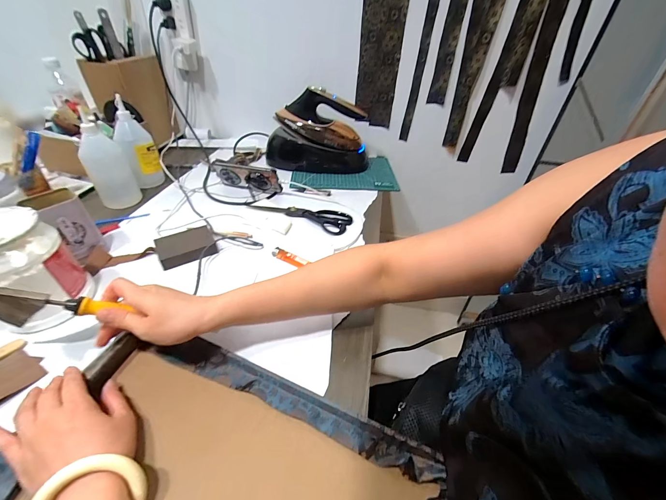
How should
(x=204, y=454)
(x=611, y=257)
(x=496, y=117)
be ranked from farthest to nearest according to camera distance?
(x=496, y=117)
(x=204, y=454)
(x=611, y=257)

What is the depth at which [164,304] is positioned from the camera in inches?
12.53

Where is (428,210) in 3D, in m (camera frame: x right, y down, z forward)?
(0.353, -0.147, 1.044)

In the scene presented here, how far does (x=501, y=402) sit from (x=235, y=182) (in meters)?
0.699

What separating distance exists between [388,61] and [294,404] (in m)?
0.875

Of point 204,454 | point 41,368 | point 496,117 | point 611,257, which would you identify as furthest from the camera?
point 496,117

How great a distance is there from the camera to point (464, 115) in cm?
84.9

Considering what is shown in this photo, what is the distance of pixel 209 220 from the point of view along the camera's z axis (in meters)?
0.586

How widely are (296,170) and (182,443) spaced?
0.680 meters

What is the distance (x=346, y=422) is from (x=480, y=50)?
92.5 cm

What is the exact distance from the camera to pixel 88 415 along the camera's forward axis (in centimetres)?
27.0

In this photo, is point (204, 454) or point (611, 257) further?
point (204, 454)

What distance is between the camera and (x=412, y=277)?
0.338 meters

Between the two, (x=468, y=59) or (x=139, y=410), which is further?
(x=468, y=59)

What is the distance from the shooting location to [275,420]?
12.76 inches

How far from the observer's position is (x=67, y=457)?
0.803ft

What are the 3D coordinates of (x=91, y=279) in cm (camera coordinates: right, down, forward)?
(-39.7, 4.8, 46.5)

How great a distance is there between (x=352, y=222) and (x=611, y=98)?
77.4cm

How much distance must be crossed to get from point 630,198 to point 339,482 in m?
0.345

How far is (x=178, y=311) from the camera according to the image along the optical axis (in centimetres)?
31.9

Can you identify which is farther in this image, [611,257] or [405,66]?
[405,66]

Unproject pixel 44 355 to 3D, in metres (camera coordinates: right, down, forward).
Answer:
(-0.381, 0.139, 0.374)

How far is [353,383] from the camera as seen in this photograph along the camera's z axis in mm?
369
